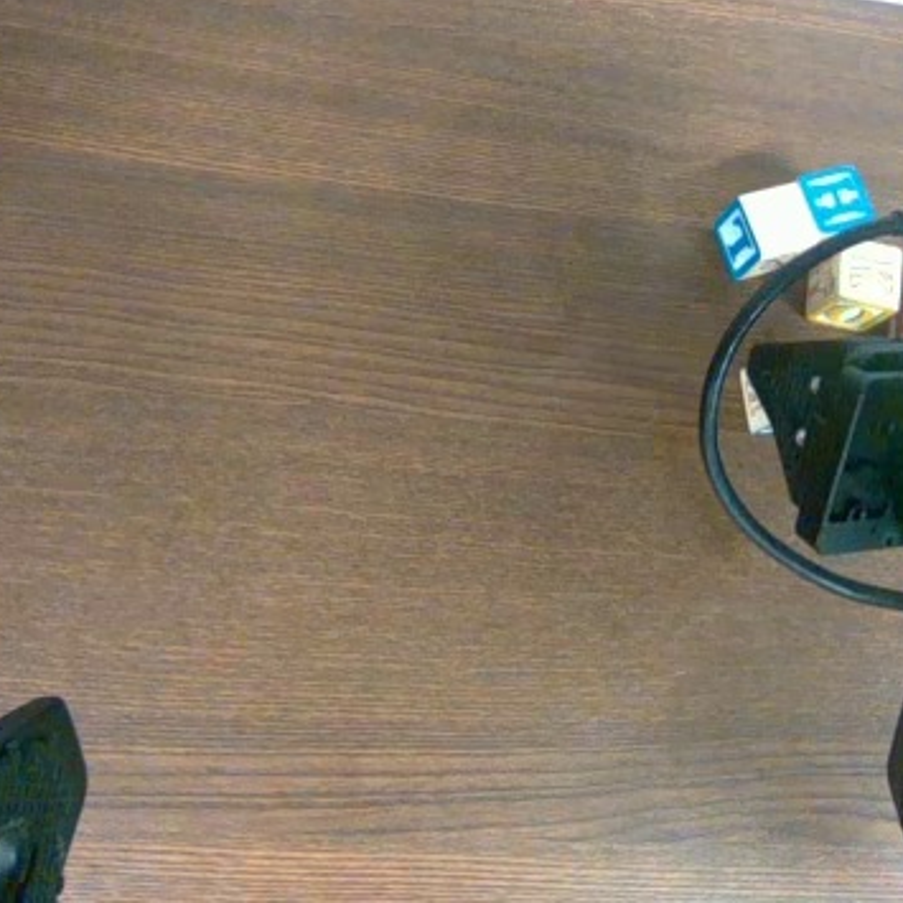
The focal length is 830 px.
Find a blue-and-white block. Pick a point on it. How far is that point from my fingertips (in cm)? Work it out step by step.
Where the fingertips would meet: pixel (485, 739), depth ≈ 9.5 cm
Blue-and-white block: pixel (782, 217), depth ≈ 37.2 cm
Forward = object depth - fingertip depth = 37.2 - 9.5 = 27.7 cm
Right of the fingertips ≈ 13.1 cm
Down from the fingertips ≈ -13.7 cm
Distance = sqrt(forward^2 + right^2 + down^2) = sqrt(27.7^2 + 13.1^2 + (-13.7)^2) = 33.6 cm
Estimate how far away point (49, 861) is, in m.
0.089
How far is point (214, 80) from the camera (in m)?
0.381
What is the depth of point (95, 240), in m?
0.357
